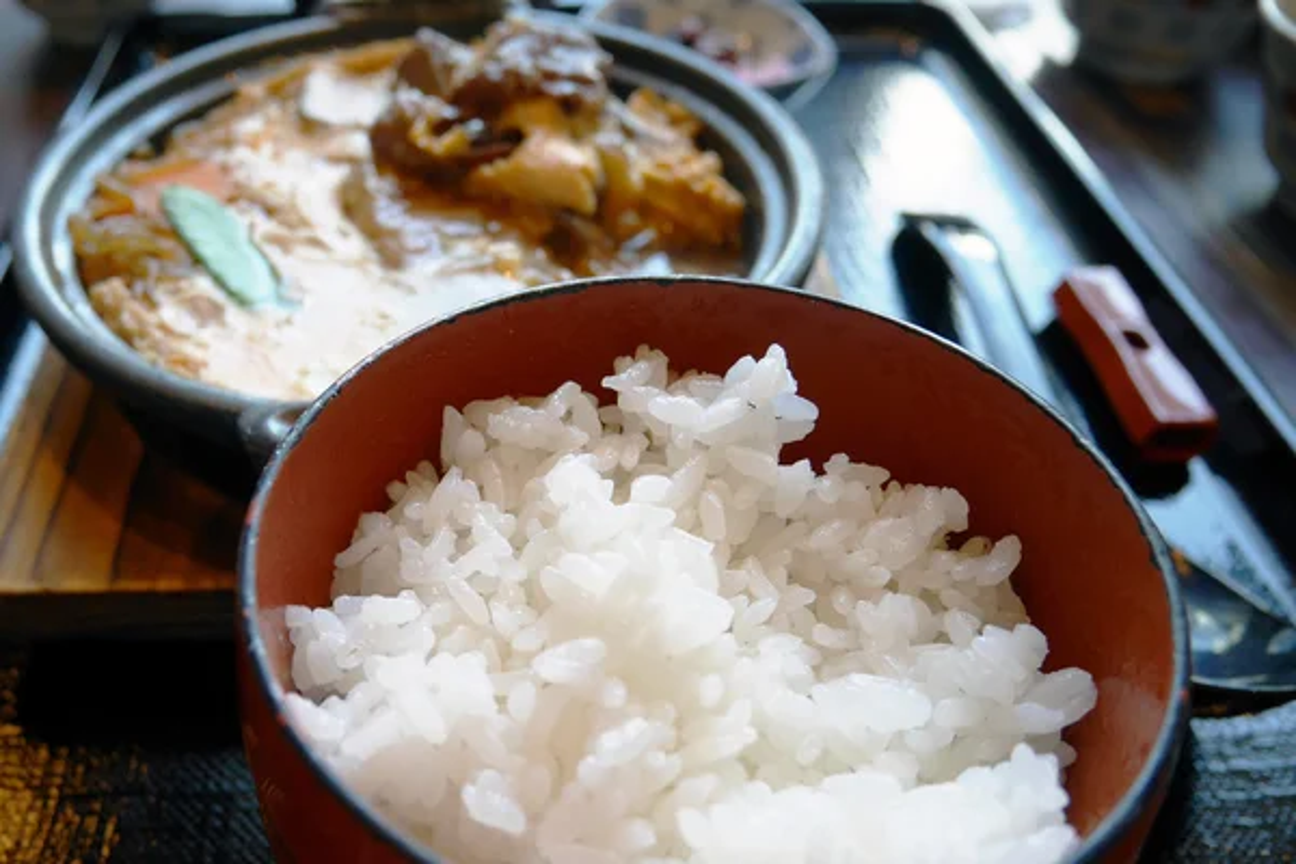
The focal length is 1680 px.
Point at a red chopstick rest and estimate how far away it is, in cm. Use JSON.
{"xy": [1135, 366], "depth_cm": 38.8}
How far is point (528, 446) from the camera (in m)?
0.273
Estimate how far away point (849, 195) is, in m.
0.473
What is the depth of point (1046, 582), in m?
0.265
